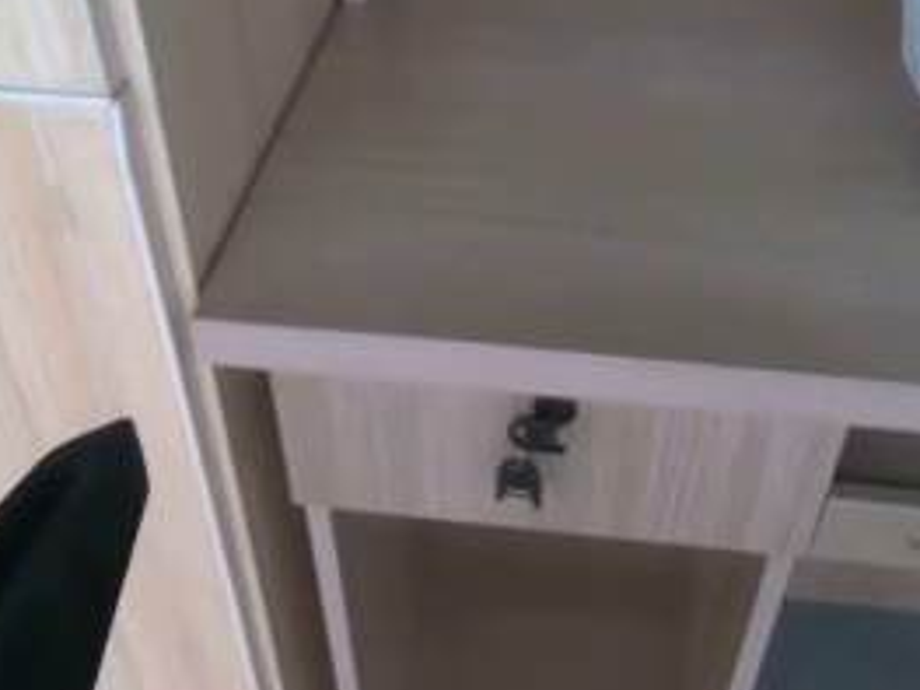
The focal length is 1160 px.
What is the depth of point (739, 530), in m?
0.611
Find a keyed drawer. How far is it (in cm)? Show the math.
Pixel: (683, 478)
Edge pixels: (286, 440), (822, 490)
Size in the image = sqrt((822 - 286)^2 + (490 - 440)^2) = 538 px
Actual size: about 27.3 cm
Depth = focal length * actual size / size in the image = 1160 * 27.3 / 538 = 58.9 cm
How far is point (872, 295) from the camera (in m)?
0.550
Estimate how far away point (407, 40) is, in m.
0.690
